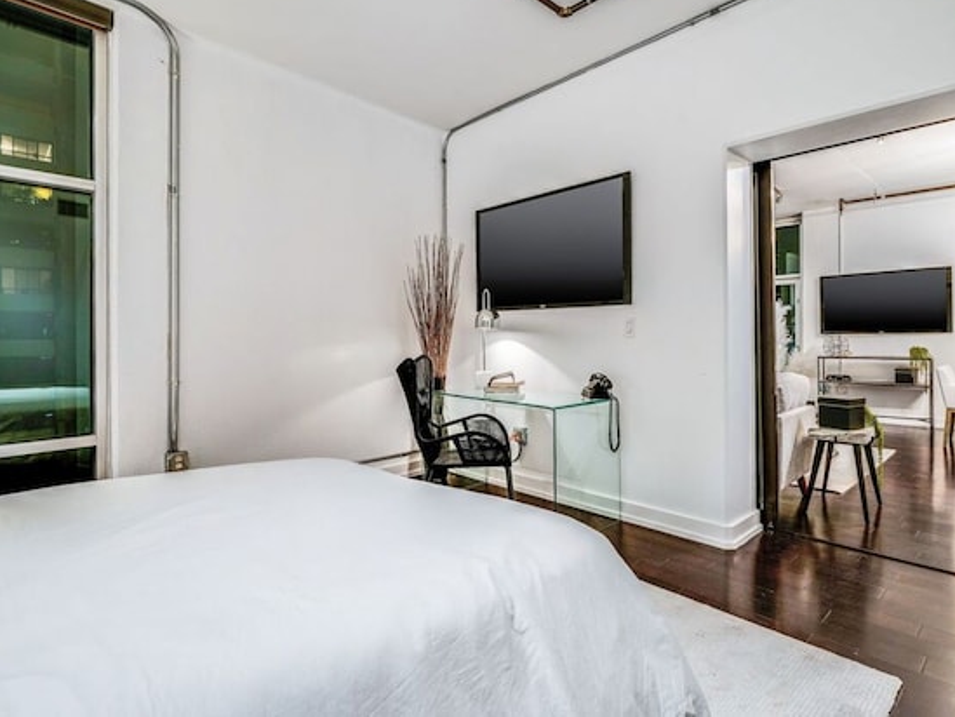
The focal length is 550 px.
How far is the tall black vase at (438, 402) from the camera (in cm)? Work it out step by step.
Opposite edges: (439, 376), (437, 423)
Actual span ~ 32.0 cm
Span in the image = sqrt((439 - 437)**2 + (423 - 376)**2) = 47 px
Distance = focal length * actual span / span in the image = 550 * 32.0 / 47 = 374.5 cm
